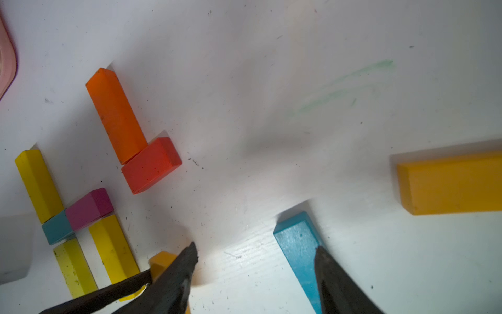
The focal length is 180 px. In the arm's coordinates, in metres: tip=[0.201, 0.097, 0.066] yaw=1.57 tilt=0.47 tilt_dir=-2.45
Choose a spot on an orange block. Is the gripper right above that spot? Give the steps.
Orange block: at (127, 140)
Going straight down, the gripper lands at: (273, 210)
Error right in the image ≈ -0.145 m
Error up in the image ≈ 0.056 m
Image right, in the arm's axes = (cos(yaw), sin(yaw)) = (cos(1.57), sin(1.57)) = (0.001, 1.000)
Image up, in the arm's axes = (-sin(yaw), cos(yaw)) = (-1.000, 0.001)
Move = error right * image right + error up * image up = -0.145 * (0.001, 1.000) + 0.056 * (-1.000, 0.001) = (-0.056, -0.145) m
New position = tip + move = (0.201, 0.097) + (-0.056, -0.145) = (0.145, -0.048) m
Distance to move = sqrt((-0.056)^2 + (-0.145)^2) = 0.155 m
Lined up (within 0.02 m)? 0.155 >= 0.02, so no
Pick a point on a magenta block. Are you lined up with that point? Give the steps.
Magenta block: at (93, 206)
Going straight down, the gripper lands at: (273, 210)
Error right in the image ≈ -0.206 m
Error up in the image ≈ -0.016 m (measured in the arm's xy plane; from this camera angle, the point appears above the landing spot)
Image right, in the arm's axes = (cos(yaw), sin(yaw)) = (cos(1.57), sin(1.57)) = (0.001, 1.000)
Image up, in the arm's axes = (-sin(yaw), cos(yaw)) = (-1.000, 0.001)
Move = error right * image right + error up * image up = -0.206 * (0.001, 1.000) + (-0.016) * (-1.000, 0.001) = (0.016, -0.206) m
New position = tip + move = (0.201, 0.097) + (0.016, -0.206) = (0.217, -0.109) m
Distance to move = sqrt(0.016^2 + (-0.206)^2) = 0.207 m
Lined up (within 0.02 m)? 0.207 >= 0.02, so no
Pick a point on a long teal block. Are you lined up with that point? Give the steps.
Long teal block: at (58, 231)
Going straight down, the gripper lands at: (273, 210)
Error right in the image ≈ -0.276 m
Error up in the image ≈ -0.056 m
Image right, in the arm's axes = (cos(yaw), sin(yaw)) = (cos(1.57), sin(1.57)) = (0.001, 1.000)
Image up, in the arm's axes = (-sin(yaw), cos(yaw)) = (-1.000, 0.001)
Move = error right * image right + error up * image up = -0.276 * (0.001, 1.000) + (-0.056) * (-1.000, 0.001) = (0.056, -0.276) m
New position = tip + move = (0.201, 0.097) + (0.056, -0.276) = (0.257, -0.179) m
Distance to move = sqrt(0.056^2 + (-0.276)^2) = 0.282 m
Lined up (within 0.02 m)? 0.282 >= 0.02, so no
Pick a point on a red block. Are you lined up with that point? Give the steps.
Red block: at (157, 159)
Going straight down, the gripper lands at: (273, 210)
Error right in the image ≈ -0.108 m
Error up in the image ≈ 0.039 m
Image right, in the arm's axes = (cos(yaw), sin(yaw)) = (cos(1.57), sin(1.57)) = (0.001, 1.000)
Image up, in the arm's axes = (-sin(yaw), cos(yaw)) = (-1.000, 0.001)
Move = error right * image right + error up * image up = -0.108 * (0.001, 1.000) + 0.039 * (-1.000, 0.001) = (-0.039, -0.108) m
New position = tip + move = (0.201, 0.097) + (-0.039, -0.108) = (0.162, -0.011) m
Distance to move = sqrt((-0.039)^2 + (-0.108)^2) = 0.115 m
Lined up (within 0.02 m)? 0.115 >= 0.02, so no
